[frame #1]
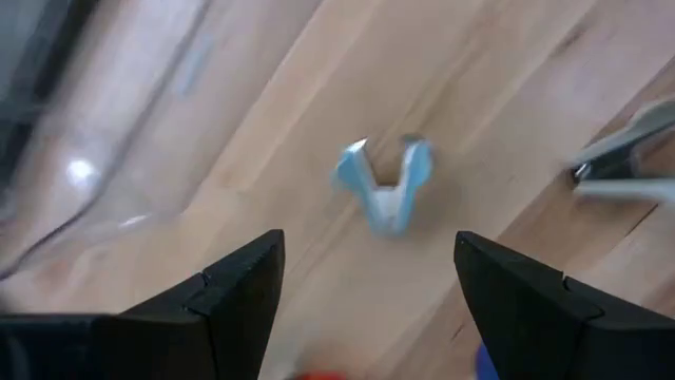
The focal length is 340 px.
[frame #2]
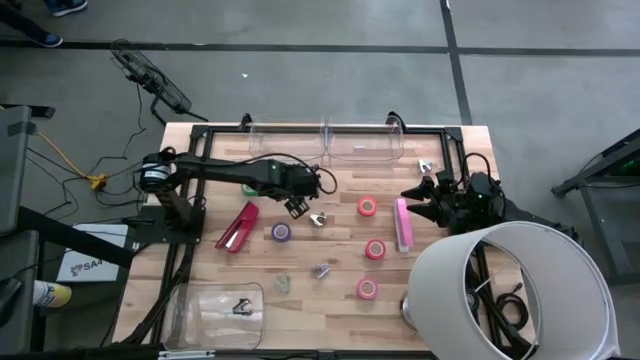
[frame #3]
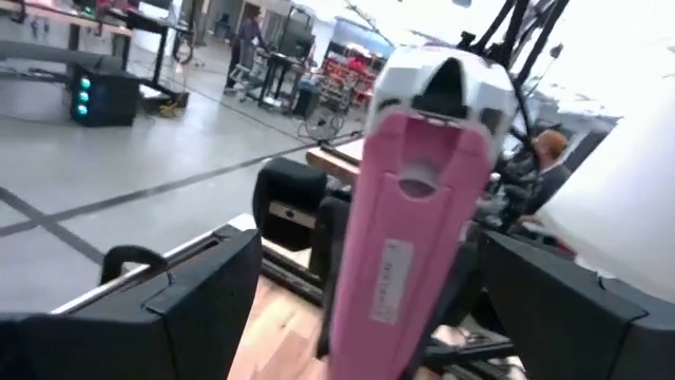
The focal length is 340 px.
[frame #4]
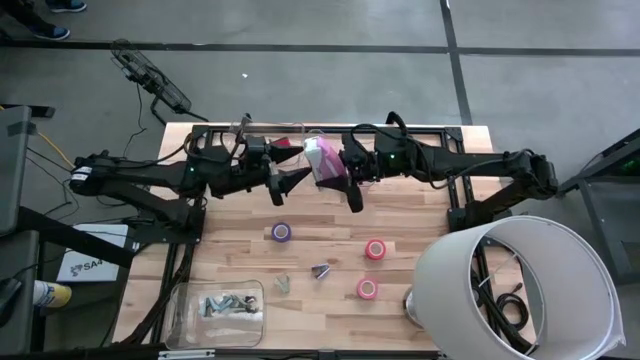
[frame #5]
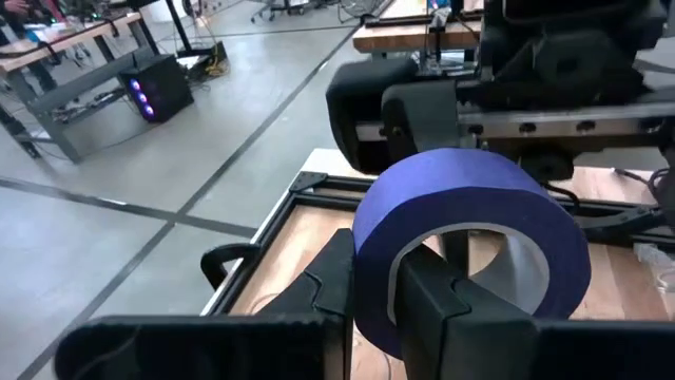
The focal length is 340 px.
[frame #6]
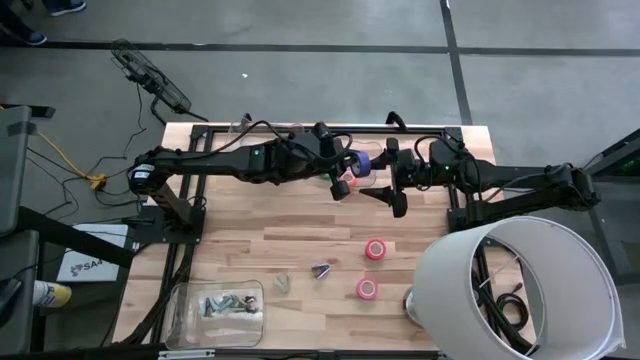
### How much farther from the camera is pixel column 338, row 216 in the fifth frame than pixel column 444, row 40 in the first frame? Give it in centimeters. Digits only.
43.7

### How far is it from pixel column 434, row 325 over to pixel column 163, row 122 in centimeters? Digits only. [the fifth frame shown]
373.3

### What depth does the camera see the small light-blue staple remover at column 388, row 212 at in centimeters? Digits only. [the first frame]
18.2

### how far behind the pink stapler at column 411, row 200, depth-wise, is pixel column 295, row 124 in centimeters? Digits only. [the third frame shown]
552.2

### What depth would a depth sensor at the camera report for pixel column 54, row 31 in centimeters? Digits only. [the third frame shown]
317.4

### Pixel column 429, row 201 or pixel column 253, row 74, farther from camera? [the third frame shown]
pixel column 253, row 74

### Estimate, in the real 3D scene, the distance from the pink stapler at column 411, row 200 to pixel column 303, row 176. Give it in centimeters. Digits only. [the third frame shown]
11.7

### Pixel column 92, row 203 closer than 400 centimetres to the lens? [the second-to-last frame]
Yes.

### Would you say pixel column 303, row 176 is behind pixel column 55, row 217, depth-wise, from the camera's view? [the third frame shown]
No.

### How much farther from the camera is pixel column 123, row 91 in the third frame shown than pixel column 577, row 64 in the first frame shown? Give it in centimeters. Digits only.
301.8

